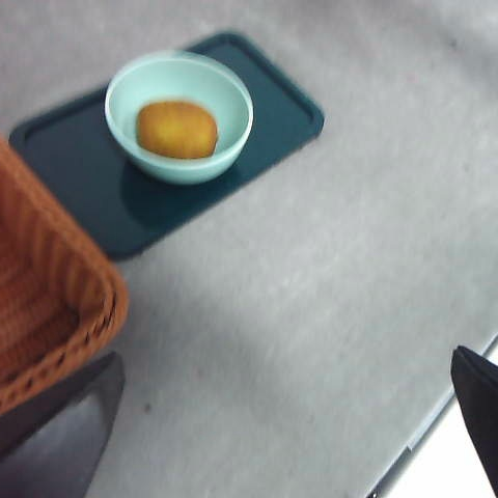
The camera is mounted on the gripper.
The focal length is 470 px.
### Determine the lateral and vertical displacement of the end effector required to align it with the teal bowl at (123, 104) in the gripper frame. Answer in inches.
Left: 5.7 inches, up: 1.8 inches

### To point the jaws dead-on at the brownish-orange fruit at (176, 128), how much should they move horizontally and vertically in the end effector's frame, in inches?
Left: 3.8 inches, up: 1.1 inches

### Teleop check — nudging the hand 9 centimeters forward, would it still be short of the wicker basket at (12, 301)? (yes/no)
Yes

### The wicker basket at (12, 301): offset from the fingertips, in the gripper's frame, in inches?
Left: 8.1 inches, down: 3.4 inches, forward: 8.3 inches

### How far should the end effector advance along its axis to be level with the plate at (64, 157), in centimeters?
31.6 centimeters

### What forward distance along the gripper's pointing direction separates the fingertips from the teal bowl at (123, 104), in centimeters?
32.6 centimeters

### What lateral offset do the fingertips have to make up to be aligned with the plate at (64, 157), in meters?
Left: 0.200 meters

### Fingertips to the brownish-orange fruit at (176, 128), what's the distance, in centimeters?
32.1 centimeters

